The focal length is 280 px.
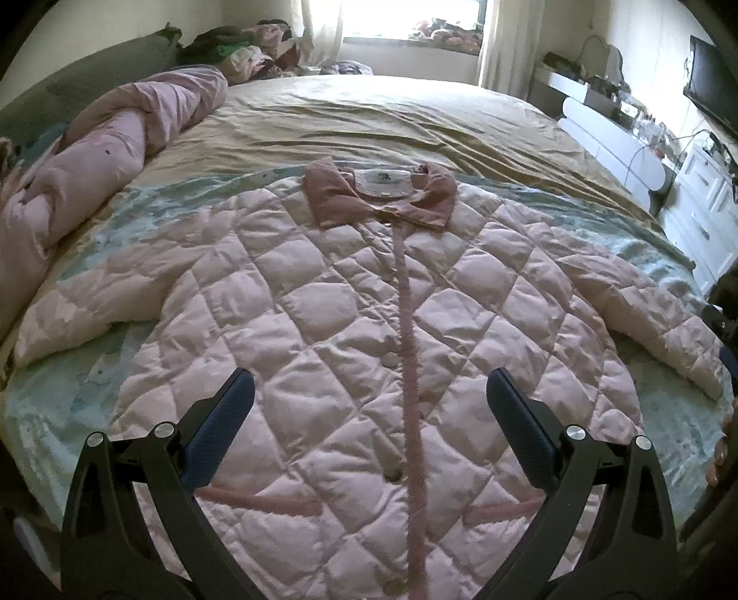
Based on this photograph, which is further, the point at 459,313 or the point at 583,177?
the point at 583,177

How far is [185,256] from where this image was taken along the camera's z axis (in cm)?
30.2

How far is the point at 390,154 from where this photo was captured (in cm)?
53.6

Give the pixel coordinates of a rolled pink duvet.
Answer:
(92, 166)

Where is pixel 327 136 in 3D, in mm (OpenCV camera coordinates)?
(-99, -376, 597)

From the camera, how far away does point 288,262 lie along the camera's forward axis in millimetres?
312

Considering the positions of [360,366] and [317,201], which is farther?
[317,201]

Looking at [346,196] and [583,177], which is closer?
[346,196]

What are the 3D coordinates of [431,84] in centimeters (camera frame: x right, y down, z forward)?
(29.8, -101.1, 107.6)

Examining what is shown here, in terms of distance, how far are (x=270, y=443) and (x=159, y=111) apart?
932 millimetres

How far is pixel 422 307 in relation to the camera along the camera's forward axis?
0.279m

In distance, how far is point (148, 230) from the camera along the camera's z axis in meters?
0.404

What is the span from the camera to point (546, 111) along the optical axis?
73.45 inches

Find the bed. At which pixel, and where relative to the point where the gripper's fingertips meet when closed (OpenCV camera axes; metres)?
(369, 110), offset (0.000, -0.581, 0.588)

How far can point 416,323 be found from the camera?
265 millimetres

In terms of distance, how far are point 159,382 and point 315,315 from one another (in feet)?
0.560

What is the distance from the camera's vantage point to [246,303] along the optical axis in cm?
27.5

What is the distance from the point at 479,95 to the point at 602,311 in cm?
123.2

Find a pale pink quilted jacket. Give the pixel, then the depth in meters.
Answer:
[350, 323], 0.264 meters

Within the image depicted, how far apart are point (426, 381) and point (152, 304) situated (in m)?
0.320
